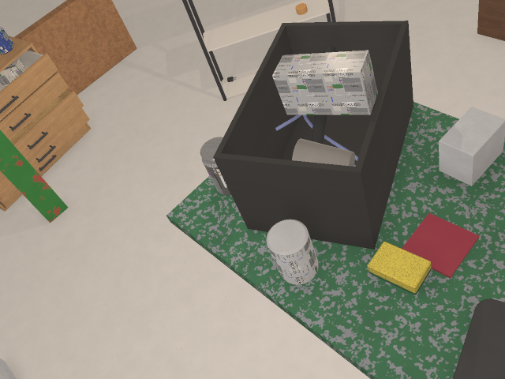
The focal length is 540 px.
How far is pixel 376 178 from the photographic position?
93.2 centimetres

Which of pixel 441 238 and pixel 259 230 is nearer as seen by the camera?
pixel 441 238

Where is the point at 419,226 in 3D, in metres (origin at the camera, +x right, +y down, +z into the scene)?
(0.306, 0.067, 0.984)

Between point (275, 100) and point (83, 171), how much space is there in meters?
1.746

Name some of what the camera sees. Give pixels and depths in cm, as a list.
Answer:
- sponge (399, 268): 91.8 cm
- can (293, 251): 90.0 cm

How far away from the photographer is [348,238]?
986 mm

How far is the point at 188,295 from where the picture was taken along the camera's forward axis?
200.8 centimetres

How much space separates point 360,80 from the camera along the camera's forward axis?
0.919m

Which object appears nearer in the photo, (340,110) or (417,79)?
(340,110)

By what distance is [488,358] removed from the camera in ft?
2.641

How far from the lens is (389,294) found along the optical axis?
3.027 feet

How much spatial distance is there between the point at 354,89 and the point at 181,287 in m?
1.311

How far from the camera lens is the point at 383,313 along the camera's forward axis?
2.963 ft

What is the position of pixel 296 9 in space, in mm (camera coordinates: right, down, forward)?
(198, -814, 2424)

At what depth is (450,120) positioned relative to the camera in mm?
1129

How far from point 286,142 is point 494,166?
42.9cm

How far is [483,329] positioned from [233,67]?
2223 millimetres

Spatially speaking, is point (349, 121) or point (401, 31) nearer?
point (401, 31)
